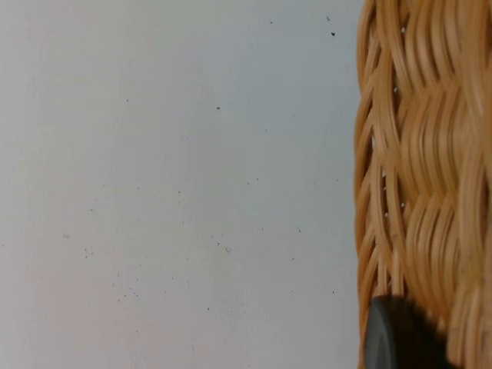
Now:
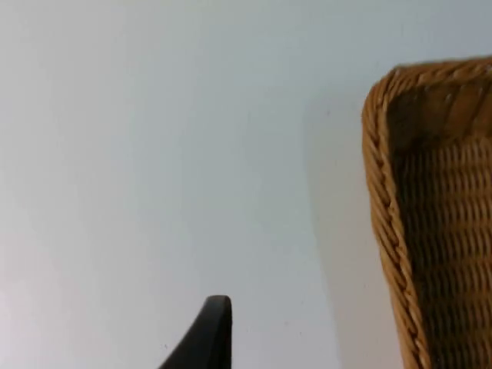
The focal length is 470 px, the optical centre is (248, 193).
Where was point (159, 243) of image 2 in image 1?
out of view
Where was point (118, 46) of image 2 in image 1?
out of view
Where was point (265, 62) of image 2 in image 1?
out of view
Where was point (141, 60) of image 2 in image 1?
out of view
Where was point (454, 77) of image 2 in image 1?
out of view
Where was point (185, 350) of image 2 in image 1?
on the gripper
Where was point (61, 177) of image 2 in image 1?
out of view
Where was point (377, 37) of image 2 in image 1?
out of view
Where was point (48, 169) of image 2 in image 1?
out of view
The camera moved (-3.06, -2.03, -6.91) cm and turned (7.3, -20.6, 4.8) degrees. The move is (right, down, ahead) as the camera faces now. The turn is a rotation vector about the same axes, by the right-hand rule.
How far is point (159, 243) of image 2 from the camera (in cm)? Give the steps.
Same point in image 1: out of view, so can't triangulate
Depth ≈ 33.0 cm
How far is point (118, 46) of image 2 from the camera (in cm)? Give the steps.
Same point in image 1: out of view, so can't triangulate
Depth ≈ 35.3 cm
